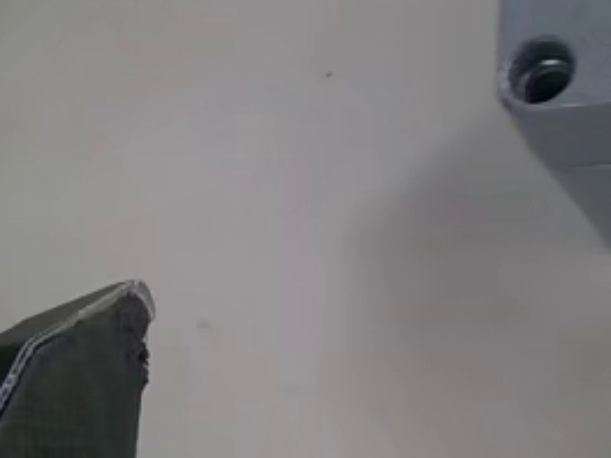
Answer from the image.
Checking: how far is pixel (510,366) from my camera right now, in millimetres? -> 134 mm.
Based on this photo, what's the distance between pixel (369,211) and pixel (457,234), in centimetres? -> 1.7 cm.
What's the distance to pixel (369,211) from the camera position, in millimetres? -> 154 mm.
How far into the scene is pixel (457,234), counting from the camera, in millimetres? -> 146 mm.
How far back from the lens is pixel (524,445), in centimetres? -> 13.0 cm.
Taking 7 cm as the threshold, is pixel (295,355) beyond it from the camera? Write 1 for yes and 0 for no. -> 1
